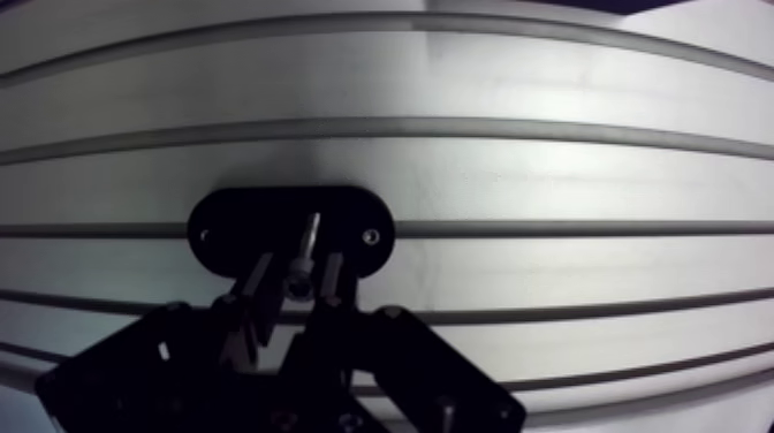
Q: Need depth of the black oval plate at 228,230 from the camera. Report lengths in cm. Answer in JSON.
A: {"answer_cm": 20.7}
